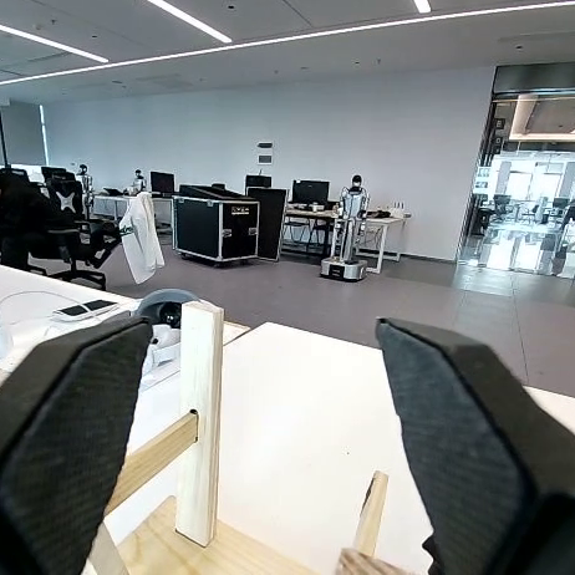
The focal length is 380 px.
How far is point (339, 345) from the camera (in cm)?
82.6
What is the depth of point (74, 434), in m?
0.06
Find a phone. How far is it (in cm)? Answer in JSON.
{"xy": [75, 313], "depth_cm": 90.9}
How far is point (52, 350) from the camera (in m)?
0.07
